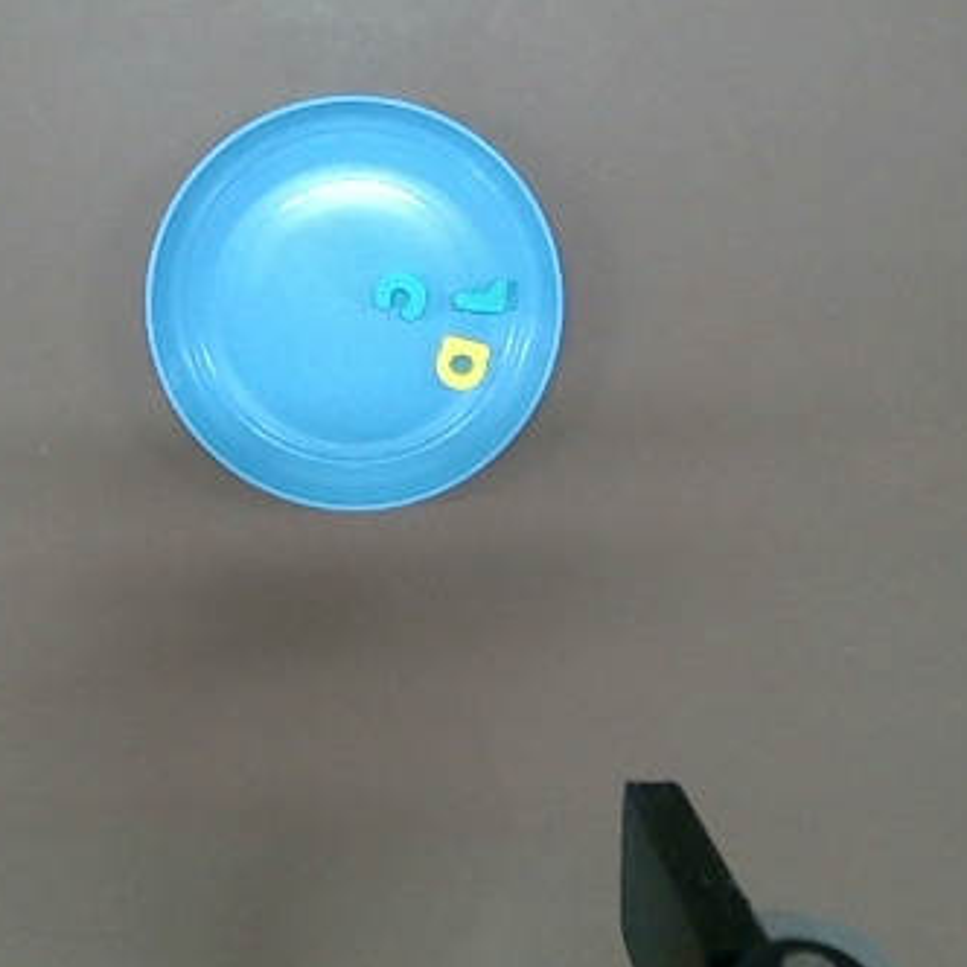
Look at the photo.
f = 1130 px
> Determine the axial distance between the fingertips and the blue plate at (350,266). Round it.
about 40 centimetres
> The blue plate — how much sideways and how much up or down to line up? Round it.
0 centimetres to the right; 8 centimetres up
